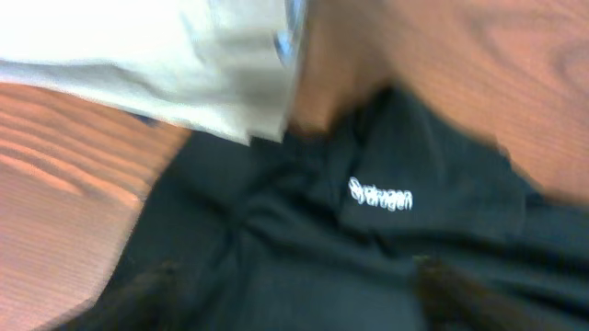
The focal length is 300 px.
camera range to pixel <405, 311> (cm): 24.6
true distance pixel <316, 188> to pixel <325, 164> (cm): 2.2
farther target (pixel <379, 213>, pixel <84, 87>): pixel <379, 213>
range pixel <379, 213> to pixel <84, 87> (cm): 22.5
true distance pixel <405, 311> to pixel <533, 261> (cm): 13.2
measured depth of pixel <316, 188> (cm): 24.6
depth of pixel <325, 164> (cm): 24.8
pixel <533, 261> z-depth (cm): 26.9
